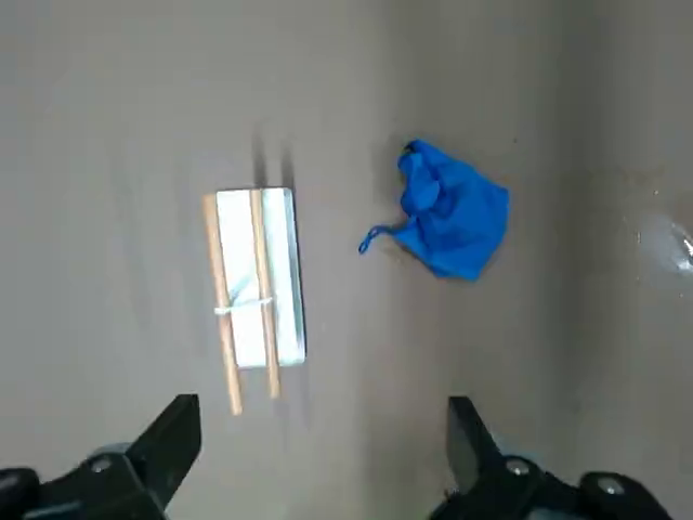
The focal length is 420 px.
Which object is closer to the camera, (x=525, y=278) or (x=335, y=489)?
(x=525, y=278)

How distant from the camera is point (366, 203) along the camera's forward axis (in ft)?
1.786

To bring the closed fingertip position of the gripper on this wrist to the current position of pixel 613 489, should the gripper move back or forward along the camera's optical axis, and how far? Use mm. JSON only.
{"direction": "back", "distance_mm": 69}

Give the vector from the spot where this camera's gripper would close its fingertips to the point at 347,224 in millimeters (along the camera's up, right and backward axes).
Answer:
(104, 7, -393)

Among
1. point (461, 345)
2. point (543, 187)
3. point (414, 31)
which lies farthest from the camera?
point (461, 345)

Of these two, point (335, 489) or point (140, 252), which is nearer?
point (140, 252)

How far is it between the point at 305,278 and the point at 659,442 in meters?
0.564

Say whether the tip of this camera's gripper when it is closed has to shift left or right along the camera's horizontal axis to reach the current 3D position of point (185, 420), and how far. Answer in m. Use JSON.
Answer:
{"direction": "left", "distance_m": 0.043}

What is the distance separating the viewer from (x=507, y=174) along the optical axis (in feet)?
1.769

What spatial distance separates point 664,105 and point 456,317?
373 mm

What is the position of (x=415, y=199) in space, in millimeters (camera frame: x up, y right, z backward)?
(81, 82, -513)

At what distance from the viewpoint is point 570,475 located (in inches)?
24.13

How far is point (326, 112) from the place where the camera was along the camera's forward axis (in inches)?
20.58

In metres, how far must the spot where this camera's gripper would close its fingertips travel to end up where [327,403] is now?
0.459

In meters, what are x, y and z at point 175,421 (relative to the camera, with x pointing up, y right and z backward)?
(-0.047, -0.052, -0.125)

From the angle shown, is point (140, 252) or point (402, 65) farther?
point (140, 252)

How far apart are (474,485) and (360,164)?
476 mm

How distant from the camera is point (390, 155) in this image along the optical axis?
53.4cm

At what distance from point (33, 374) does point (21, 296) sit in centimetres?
11.1

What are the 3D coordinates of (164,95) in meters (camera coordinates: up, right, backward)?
(0.211, -0.229, -0.518)

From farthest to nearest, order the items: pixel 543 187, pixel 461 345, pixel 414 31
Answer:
pixel 461 345, pixel 543 187, pixel 414 31

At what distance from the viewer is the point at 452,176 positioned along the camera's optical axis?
0.515 metres

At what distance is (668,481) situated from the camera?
0.615 meters

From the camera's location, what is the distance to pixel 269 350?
54.3cm

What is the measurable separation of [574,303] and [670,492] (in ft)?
1.095

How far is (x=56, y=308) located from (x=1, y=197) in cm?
15.7

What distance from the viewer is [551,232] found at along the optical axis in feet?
1.812
